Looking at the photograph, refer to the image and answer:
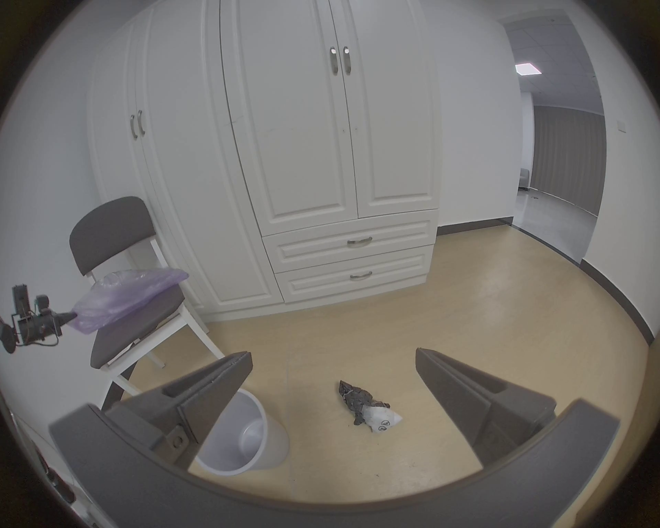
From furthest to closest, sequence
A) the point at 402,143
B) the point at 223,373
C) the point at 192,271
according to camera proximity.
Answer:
the point at 192,271 > the point at 402,143 > the point at 223,373

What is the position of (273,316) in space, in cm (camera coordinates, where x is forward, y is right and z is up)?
(91.6, -30.5, -27.9)

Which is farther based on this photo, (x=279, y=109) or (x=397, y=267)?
(x=397, y=267)

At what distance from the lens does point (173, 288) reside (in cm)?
46.0

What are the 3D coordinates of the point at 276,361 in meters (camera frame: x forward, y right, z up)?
(0.685, -0.228, -0.410)

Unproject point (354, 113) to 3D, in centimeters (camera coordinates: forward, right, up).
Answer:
(49.8, 8.2, 51.8)

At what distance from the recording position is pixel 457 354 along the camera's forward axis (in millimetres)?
577

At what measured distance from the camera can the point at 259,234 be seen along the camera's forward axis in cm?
67.8

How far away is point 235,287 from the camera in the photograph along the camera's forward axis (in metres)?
0.793

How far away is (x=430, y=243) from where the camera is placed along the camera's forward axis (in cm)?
81.2

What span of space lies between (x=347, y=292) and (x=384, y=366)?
1.333ft

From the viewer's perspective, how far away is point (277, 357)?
0.700m

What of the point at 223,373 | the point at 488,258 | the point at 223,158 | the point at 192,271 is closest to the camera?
the point at 223,373

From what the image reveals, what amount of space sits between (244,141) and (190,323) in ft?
2.032

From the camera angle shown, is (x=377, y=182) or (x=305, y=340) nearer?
(x=377, y=182)

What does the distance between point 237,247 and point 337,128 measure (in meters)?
0.595

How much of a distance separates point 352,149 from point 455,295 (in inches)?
34.74

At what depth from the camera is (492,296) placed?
2.548 feet

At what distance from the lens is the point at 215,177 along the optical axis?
53.5 cm

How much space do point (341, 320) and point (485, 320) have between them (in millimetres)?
717

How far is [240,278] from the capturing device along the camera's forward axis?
0.771 m

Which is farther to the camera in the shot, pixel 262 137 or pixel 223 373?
pixel 262 137

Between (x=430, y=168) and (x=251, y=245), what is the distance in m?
0.809
